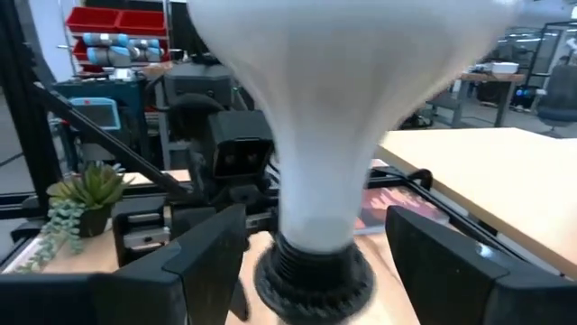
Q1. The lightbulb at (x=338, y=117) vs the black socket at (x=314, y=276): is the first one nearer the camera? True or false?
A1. True.

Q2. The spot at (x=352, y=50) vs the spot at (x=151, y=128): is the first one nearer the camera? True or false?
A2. True.

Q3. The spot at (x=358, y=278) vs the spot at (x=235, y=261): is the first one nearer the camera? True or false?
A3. False.

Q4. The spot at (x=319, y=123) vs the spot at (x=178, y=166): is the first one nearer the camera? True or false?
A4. True.

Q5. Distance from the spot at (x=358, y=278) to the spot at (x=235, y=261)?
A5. Roughly 64 mm.

